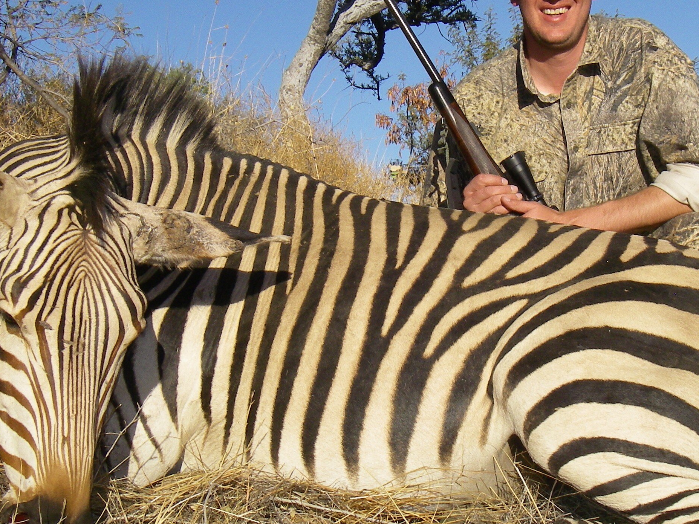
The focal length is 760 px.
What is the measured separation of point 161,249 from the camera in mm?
2471

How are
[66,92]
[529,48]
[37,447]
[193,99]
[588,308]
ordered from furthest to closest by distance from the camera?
[66,92] > [529,48] > [193,99] > [588,308] > [37,447]

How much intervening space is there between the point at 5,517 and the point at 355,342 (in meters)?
1.21

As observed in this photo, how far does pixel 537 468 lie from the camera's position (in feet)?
8.63

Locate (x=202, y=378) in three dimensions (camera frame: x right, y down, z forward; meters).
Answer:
(-0.53, 0.42, 2.80)

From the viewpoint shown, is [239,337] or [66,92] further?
[66,92]

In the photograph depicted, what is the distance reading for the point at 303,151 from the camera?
762cm

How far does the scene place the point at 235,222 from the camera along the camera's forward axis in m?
3.04

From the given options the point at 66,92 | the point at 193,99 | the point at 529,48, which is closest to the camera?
the point at 193,99

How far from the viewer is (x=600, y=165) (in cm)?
455

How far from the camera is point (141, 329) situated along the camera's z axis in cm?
228

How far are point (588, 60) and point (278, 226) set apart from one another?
2552mm

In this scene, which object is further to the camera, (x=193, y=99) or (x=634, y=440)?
(x=193, y=99)

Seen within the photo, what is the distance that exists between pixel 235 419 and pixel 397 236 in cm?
93

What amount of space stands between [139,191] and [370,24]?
17.6 m

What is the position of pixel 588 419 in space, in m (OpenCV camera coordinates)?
(0.74, 0.49, 2.31)

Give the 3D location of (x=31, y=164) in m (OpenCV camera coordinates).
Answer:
(-1.07, -0.33, 2.64)

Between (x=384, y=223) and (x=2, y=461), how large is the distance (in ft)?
5.22

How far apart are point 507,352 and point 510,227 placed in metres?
0.65

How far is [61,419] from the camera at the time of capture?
210 centimetres

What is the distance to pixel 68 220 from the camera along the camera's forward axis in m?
2.27

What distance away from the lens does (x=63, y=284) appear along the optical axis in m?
2.16

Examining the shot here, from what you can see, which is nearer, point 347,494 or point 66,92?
point 347,494
